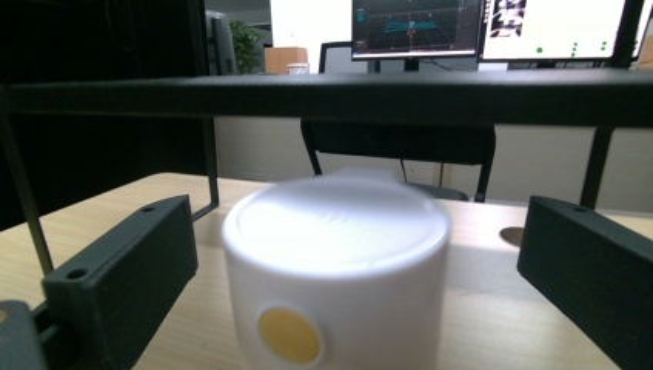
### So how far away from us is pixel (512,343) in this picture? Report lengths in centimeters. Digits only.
18.5

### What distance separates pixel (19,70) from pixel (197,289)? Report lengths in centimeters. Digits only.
124.2

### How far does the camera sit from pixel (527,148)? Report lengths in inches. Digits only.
50.7

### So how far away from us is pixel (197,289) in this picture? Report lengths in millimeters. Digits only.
302

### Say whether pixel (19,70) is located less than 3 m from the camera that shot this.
Yep

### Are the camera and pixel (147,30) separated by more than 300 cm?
Nope

